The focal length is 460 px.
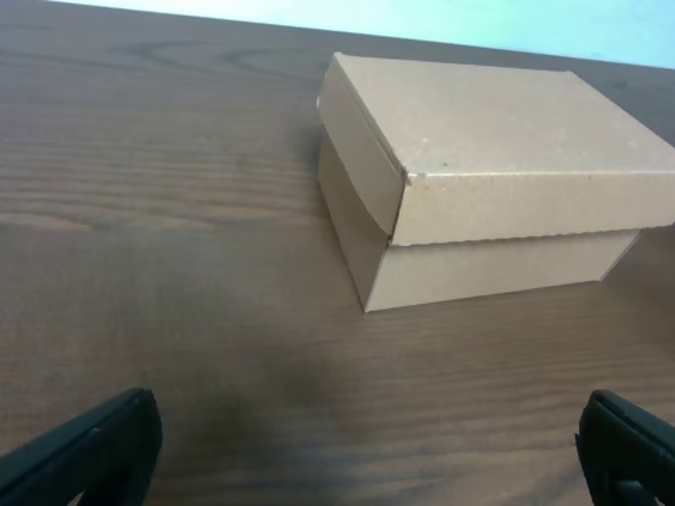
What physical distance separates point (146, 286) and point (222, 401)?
86 mm

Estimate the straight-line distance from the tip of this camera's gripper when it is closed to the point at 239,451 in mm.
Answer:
143

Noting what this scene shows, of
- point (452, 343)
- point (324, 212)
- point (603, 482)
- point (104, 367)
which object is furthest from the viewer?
point (324, 212)

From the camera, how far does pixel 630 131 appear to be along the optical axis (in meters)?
0.28

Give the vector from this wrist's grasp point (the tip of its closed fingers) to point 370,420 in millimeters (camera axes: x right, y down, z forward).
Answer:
(12, 53, 139)

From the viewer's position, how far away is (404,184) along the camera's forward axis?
20.4 cm

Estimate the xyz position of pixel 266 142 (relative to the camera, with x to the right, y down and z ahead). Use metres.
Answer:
(-0.059, -0.093, 0.388)

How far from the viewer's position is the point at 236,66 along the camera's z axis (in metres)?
0.47

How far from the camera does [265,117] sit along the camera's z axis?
41.3 centimetres

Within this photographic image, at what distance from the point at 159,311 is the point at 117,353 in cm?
3.1

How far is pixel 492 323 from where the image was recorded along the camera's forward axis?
289 millimetres

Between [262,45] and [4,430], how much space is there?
441mm

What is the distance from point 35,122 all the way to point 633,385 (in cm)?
45.9

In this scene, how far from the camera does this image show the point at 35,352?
0.769 feet

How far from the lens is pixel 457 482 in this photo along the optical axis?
21.8 centimetres

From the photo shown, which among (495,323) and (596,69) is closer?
(495,323)

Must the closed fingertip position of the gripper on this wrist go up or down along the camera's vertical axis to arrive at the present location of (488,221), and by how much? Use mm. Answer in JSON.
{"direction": "up", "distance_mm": 50}

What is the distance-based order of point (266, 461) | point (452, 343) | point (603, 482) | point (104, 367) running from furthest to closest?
point (452, 343) → point (104, 367) → point (266, 461) → point (603, 482)

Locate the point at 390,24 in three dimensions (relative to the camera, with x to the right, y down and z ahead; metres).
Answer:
(0.069, -0.298, 0.589)

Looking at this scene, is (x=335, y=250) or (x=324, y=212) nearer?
(x=335, y=250)

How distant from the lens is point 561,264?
29.9cm

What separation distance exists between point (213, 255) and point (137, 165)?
0.11m

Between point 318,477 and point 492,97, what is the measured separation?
23.5 centimetres

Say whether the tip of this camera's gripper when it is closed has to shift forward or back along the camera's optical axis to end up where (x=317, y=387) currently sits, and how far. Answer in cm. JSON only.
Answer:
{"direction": "forward", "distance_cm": 14.7}

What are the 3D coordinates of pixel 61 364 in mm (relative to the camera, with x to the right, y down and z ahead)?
(-136, 55, 232)

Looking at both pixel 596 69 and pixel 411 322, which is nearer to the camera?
pixel 411 322

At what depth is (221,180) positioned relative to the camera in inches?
13.56
